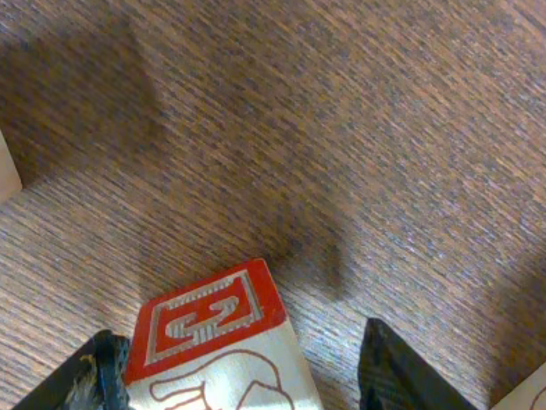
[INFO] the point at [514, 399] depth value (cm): 12
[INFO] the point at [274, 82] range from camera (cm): 10
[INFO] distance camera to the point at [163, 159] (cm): 10
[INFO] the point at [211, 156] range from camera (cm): 10
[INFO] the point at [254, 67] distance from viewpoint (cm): 10
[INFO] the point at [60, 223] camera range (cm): 10
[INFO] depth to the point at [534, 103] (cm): 11
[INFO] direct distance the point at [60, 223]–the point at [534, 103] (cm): 11
